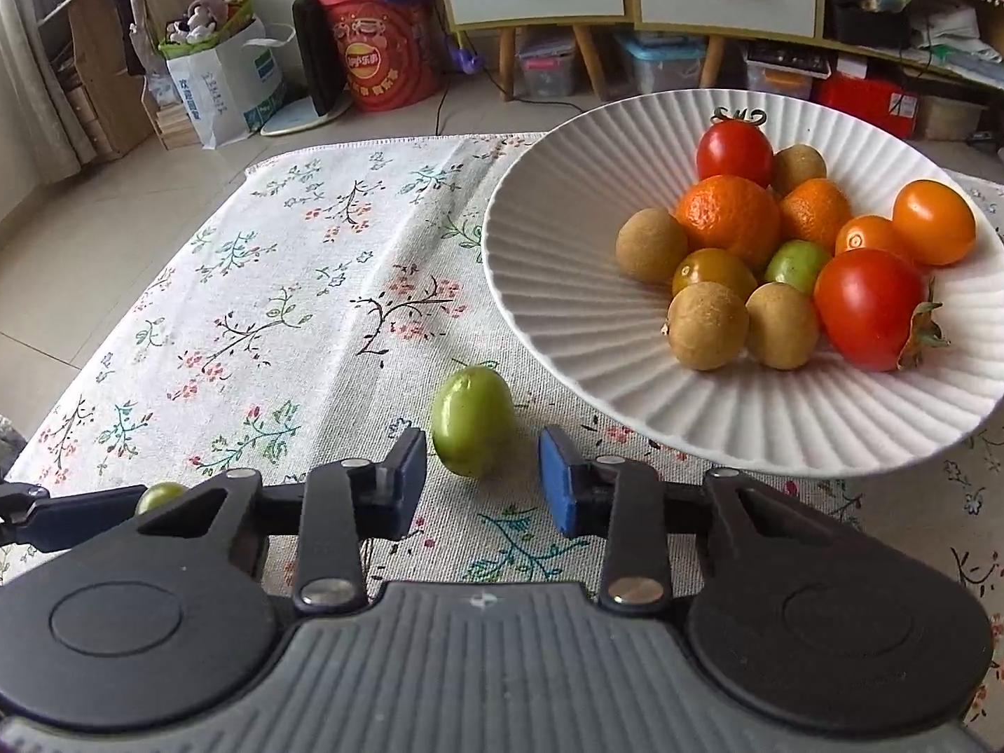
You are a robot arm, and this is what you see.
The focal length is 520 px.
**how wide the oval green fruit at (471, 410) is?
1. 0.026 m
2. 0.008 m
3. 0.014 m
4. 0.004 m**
1.

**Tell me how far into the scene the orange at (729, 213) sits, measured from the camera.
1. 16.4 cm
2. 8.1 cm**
1.

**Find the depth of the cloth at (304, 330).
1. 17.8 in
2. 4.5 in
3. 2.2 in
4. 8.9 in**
4.

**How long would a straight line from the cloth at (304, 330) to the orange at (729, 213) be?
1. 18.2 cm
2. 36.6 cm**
1.

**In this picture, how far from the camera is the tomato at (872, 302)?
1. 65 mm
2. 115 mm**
2.

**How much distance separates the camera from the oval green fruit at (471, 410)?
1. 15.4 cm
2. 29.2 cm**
1.

